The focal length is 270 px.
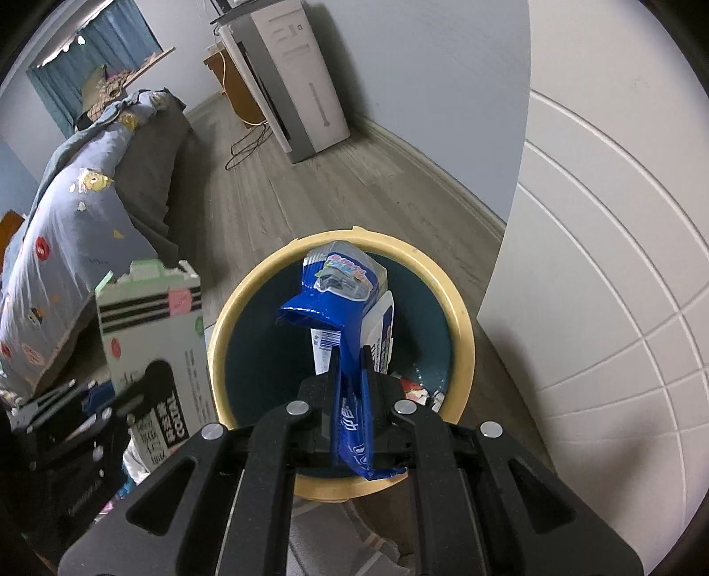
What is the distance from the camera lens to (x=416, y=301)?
287mm

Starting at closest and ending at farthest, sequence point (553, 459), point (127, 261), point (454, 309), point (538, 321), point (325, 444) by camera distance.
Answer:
point (325, 444)
point (454, 309)
point (538, 321)
point (553, 459)
point (127, 261)

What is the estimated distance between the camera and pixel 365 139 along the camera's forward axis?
829mm

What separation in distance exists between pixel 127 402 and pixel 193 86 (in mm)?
3244

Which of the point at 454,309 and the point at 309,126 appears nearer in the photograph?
the point at 454,309

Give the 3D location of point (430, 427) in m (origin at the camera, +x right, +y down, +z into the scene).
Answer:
(0.023, 0.039, 0.069)

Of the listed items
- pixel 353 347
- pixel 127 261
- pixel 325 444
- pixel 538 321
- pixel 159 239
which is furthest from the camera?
pixel 159 239

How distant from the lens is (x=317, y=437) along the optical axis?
6.8 centimetres

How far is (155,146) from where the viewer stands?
0.905 metres

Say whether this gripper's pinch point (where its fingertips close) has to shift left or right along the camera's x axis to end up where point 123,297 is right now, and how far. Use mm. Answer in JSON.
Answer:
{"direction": "left", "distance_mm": 113}

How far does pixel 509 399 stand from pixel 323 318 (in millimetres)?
430

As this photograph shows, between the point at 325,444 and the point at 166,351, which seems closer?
the point at 325,444

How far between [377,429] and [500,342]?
0.382 metres

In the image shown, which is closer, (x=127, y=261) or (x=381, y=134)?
(x=127, y=261)

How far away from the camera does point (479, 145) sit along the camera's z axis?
391mm

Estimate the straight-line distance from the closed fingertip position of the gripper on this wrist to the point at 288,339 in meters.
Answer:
0.249

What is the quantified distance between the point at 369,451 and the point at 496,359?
0.433 metres

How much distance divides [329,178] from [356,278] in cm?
73.4

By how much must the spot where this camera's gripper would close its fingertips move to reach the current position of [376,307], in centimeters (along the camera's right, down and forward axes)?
(1.2, -2.8, 0.7)

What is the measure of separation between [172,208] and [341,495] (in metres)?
1.307

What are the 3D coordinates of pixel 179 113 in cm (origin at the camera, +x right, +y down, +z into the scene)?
(-128.0, -132.9, 141.9)

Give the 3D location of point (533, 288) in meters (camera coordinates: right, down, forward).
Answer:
(0.191, -0.002, 0.239)

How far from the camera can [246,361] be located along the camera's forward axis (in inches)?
11.54

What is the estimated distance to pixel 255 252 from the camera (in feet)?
2.307

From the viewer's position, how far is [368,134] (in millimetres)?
817

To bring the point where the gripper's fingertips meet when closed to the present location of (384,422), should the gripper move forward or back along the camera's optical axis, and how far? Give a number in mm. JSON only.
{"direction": "back", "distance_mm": 54}

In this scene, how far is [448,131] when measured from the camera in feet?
1.472
